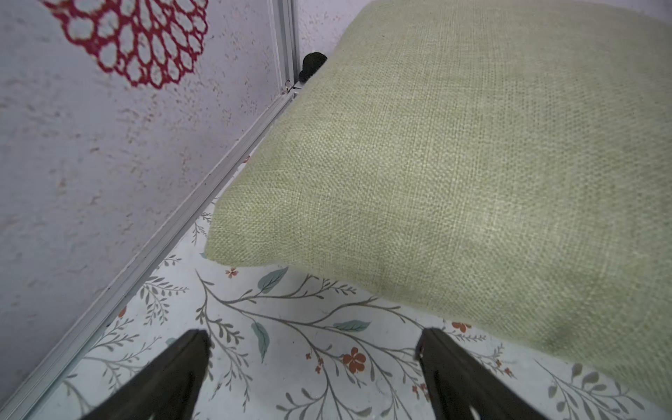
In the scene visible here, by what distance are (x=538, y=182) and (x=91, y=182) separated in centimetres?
34.5

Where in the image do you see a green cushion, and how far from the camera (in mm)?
(454, 163), 108 mm

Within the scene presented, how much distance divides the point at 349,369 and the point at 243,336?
3.26 inches

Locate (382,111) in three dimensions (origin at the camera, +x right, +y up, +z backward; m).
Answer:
(0.034, 0.050, -0.129)

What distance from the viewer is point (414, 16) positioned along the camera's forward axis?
0.20 meters

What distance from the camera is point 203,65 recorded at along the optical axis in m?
0.32

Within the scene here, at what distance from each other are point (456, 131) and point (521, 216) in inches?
1.75

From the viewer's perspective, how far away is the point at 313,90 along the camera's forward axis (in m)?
0.16

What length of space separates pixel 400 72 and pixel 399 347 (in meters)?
0.18

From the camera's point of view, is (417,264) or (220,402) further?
(220,402)

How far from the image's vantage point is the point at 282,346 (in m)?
0.18

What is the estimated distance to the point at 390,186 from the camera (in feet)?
0.37

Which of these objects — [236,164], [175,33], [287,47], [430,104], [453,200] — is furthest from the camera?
[287,47]

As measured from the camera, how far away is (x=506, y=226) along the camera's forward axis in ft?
0.32

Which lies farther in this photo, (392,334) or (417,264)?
(392,334)

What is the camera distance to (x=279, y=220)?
0.12 meters

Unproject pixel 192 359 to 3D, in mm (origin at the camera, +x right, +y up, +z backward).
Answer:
(-47, -53, -87)

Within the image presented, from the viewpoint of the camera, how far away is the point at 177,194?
1.033 feet
